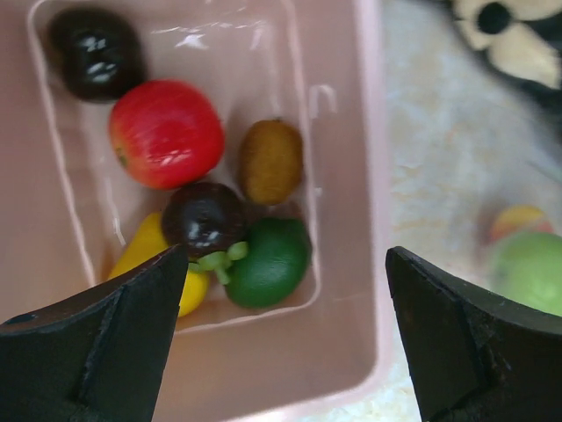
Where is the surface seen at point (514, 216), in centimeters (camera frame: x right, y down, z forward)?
(22.1, 0.5, 32.9)

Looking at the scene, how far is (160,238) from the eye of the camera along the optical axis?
0.27m

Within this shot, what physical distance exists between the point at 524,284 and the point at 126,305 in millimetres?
302

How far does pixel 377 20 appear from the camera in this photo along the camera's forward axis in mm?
171

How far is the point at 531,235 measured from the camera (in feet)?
0.97

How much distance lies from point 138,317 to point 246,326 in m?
0.19

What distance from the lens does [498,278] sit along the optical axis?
0.30 m

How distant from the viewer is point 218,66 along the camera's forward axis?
0.29m

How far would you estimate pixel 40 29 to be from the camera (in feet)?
0.77

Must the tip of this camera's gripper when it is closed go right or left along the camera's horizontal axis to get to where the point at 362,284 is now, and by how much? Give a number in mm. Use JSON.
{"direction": "right", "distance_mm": 46}

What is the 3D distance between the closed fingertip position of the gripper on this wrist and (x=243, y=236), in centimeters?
11.7

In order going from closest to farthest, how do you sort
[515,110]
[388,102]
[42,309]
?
[42,309] → [388,102] → [515,110]

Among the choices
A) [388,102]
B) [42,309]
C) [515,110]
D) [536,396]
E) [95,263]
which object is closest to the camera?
[536,396]

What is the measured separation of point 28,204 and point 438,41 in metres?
0.37

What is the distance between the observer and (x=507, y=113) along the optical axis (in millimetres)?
358

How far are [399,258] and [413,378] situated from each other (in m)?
0.04

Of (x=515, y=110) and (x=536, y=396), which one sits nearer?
(x=536, y=396)

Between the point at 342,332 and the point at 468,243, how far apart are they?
0.22 m

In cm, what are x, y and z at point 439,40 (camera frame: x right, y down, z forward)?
(14.9, -16.6, 33.0)

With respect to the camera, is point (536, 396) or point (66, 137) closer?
point (536, 396)

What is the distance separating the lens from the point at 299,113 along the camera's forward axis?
304 millimetres

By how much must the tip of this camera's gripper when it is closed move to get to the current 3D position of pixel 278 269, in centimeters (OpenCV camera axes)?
(-0.6, 2.6, 12.0)

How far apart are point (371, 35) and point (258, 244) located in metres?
0.16

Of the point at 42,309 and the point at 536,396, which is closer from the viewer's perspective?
the point at 536,396

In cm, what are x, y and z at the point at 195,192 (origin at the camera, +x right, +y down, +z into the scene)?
(-6.5, -1.4, 24.7)

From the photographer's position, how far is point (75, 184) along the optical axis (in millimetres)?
273

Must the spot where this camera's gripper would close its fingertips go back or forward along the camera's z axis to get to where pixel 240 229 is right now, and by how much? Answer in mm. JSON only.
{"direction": "forward", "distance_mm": 105}
